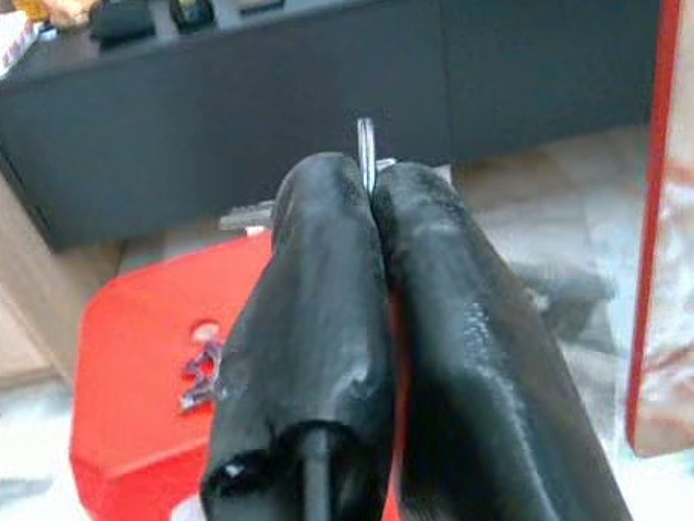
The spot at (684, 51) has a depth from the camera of fifteen inches.
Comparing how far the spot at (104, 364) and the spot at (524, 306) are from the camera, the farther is the spot at (104, 364).
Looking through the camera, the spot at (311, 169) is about three inches away.
